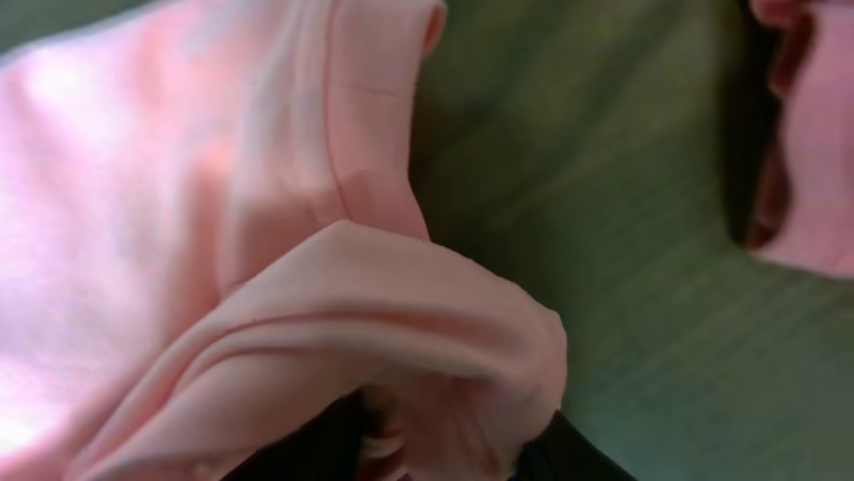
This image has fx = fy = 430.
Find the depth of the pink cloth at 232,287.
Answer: 10 centimeters
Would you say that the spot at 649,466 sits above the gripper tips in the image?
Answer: no
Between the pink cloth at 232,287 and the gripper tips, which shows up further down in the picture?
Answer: the gripper tips
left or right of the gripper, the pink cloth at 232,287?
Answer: left
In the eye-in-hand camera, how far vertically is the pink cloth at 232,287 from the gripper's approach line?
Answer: up 2 centimeters
